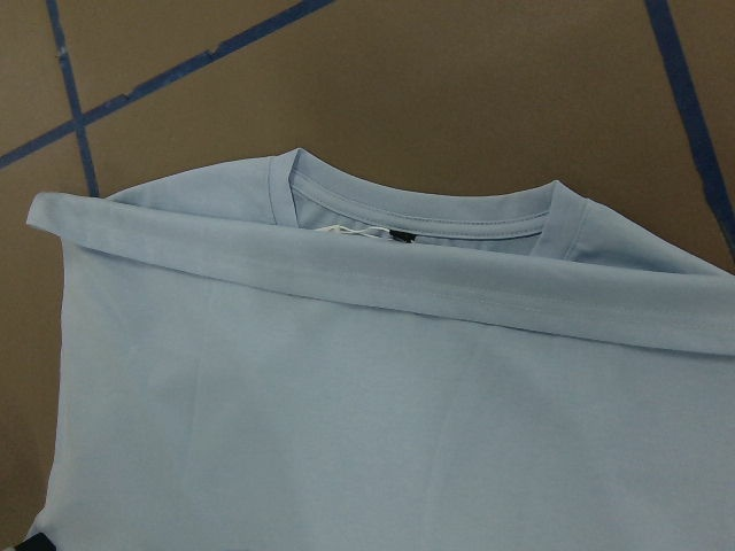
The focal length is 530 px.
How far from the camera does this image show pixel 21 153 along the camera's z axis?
429mm

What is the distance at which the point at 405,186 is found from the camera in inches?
12.59

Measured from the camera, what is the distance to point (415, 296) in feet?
1.027

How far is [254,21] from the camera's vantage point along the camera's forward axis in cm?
35.5

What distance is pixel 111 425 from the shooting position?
395mm

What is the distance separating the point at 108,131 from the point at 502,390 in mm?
336

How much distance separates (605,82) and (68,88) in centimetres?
38.6

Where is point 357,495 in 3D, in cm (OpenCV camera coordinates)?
(-0.7, 13.8, 33.0)

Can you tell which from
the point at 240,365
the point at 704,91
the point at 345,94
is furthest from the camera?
the point at 240,365

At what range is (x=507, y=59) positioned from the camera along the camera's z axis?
30.0 cm

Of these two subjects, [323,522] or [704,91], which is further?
[323,522]

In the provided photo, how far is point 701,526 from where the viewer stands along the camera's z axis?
0.266 metres

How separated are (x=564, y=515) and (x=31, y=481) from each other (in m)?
0.405

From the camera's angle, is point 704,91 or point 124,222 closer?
point 704,91

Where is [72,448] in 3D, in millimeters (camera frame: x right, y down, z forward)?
(-228, 135, 408)

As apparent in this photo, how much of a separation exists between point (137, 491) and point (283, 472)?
0.123 meters

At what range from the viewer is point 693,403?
267 mm

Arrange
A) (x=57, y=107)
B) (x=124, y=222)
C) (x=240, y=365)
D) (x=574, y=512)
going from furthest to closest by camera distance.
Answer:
1. (x=57, y=107)
2. (x=124, y=222)
3. (x=240, y=365)
4. (x=574, y=512)

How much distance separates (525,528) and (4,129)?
490 mm

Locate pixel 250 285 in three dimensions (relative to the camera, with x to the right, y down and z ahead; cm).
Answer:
(-7.9, 0.8, 35.4)

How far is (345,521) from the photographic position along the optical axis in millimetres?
333

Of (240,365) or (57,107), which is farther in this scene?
(57,107)

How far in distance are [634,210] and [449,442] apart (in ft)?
0.537
